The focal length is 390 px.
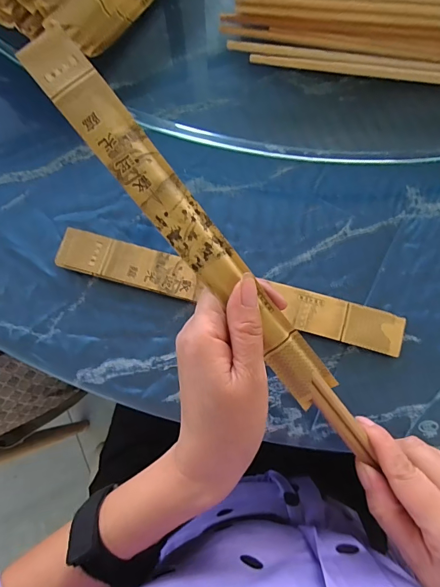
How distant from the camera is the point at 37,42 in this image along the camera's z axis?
21.9 centimetres

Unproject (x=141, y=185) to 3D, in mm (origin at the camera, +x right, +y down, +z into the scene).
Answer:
(-45, -62, 223)

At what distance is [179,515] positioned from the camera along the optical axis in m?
0.23

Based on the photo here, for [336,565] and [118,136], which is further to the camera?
[336,565]

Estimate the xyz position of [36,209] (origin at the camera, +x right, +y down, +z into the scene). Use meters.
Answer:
(-0.155, -0.071, 0.329)

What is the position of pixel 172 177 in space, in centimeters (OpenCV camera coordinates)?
(-2.7, -6.7, 22.8)

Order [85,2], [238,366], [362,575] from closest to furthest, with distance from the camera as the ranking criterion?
[238,366]
[362,575]
[85,2]

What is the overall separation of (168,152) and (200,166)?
0.03 meters

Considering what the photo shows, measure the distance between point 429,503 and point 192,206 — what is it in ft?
0.71

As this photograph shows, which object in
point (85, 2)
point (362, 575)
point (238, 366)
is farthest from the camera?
point (85, 2)

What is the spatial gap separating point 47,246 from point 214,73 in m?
0.22

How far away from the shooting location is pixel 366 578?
244mm

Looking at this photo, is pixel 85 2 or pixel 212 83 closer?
pixel 85 2

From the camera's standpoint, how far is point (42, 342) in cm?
30.8

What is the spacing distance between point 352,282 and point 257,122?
165 mm

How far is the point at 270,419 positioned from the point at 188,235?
155 mm

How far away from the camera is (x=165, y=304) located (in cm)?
30.7

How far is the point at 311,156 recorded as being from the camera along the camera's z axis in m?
0.30

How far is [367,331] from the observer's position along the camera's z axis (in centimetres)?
29.7

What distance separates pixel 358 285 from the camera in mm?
317

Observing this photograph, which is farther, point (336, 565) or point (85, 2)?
point (85, 2)

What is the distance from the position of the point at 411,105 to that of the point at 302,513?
39.4cm

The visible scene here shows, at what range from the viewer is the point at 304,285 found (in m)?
0.32
